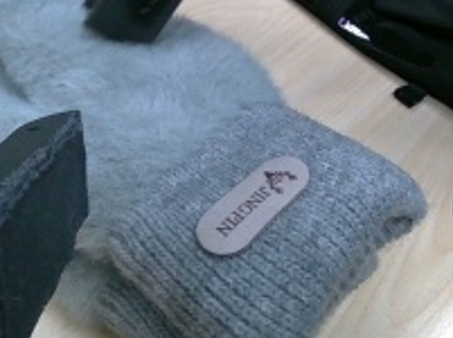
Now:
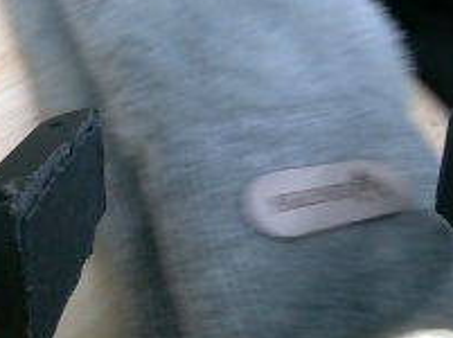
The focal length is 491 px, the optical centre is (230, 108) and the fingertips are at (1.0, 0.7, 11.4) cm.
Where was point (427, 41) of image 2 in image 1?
[445, 71]
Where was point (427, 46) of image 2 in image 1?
[445, 74]
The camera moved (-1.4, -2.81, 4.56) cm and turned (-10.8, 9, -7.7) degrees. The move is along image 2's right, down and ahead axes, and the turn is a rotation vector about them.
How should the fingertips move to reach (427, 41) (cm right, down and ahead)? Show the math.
Same point in image 1: (445, 71)
Lens distortion: small
Corrected for the turn = (445, 71) rotated by (10.8, -9, 7.7) degrees = (372, 4)
Parallax in x = 372 - 427 = -55 px
Pixels from centre = 372 - 230 = 142 px
Depth = (focal length × move right - pixels from centre × move ahead) / parallax = (491 × (-1.4) - 142 × 4.56) / (-55) = (-687.4 - 647.52) / (-55) = -1334.92 / (-55) = 24.3 cm
Right of the camera = (x - centre x) × depth / focal length = (427 - 230) × 24.3 / 491 = 9.7 cm
Down from the camera = (y - centre y) × depth / focal length = (41 - 108) × 24.3 / 491 = -3.3 cm
Offset = (right, down, depth) - fingertips = (9.7, -3.3, 24.3) - (1.0, 0.7, 11.4) = (8.7, -4.0, 12.9) cm
Would the fingertips close on that exact spot? no
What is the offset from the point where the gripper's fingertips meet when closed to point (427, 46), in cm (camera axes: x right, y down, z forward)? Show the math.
Same point in image 1: (445, 74)
Lens distortion: small
Corrected for the turn = (445, 74) rotated by (10.8, -9, 7.7) degrees = (371, 7)
Parallax in x = 371 - 427 = -56 px
Pixels from centre = 371 - 230 = 141 px
Depth = (focal length × move right - pixels from centre × move ahead) / parallax = (491 × (-1.4) - 141 × 4.56) / (-56) = (-687.4 - 642.96) / (-56) = -1330.36 / (-56) = 23.8 cm
Right of the camera = (x - centre x) × depth / focal length = (427 - 230) × 23.8 / 491 = 9.5 cm
Down from the camera = (y - centre y) × depth / focal length = (46 - 108) × 23.8 / 491 = -3.0 cm
Offset = (right, down, depth) - fingertips = (9.5, -3.0, 23.8) - (1.0, 0.7, 11.4) = (8.5, -3.7, 12.4) cm
Would the fingertips close on that exact spot? no
